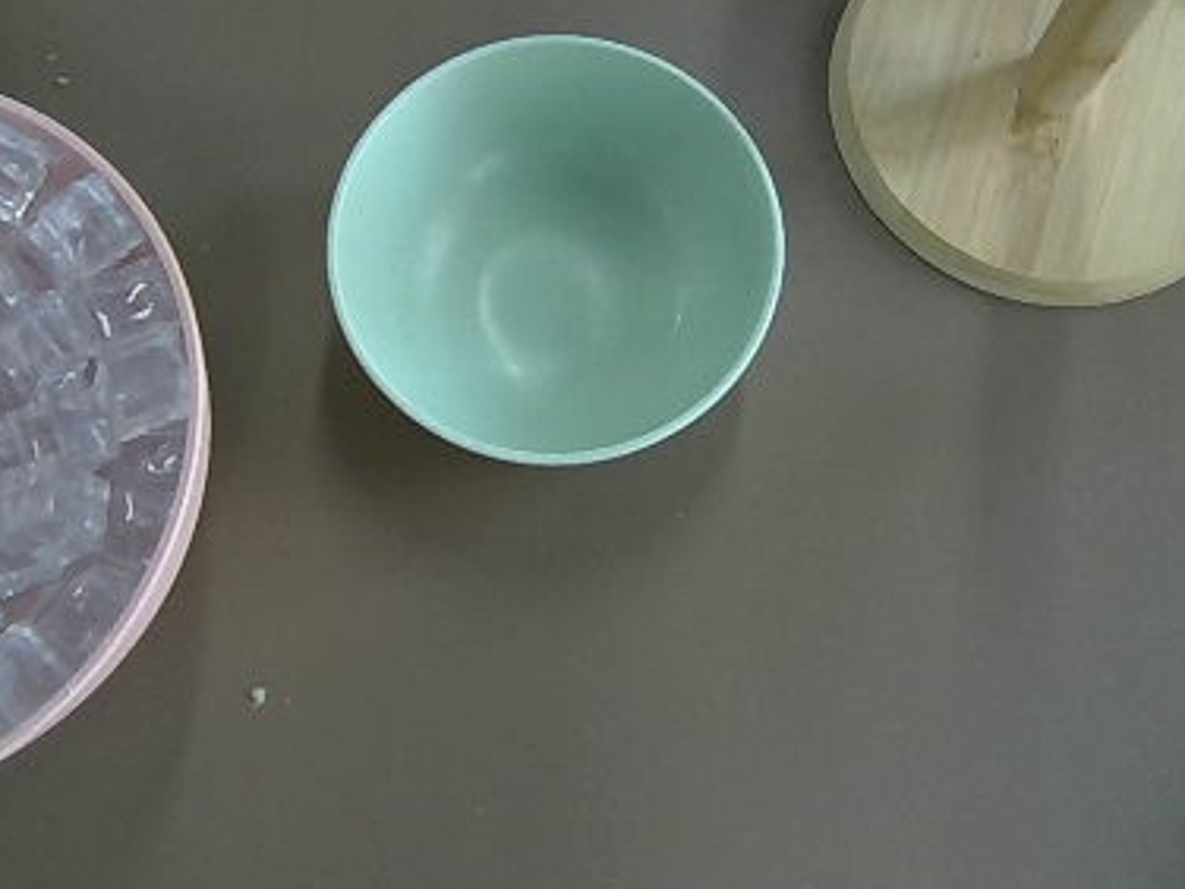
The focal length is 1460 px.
Can you tell how far the green bowl at pixel (553, 234) is from the camera? Tell me briefly.
Roughly 47 centimeters.

Across, is the green bowl at pixel (553, 234) bigger than 7 centimeters? (yes/no)
Yes

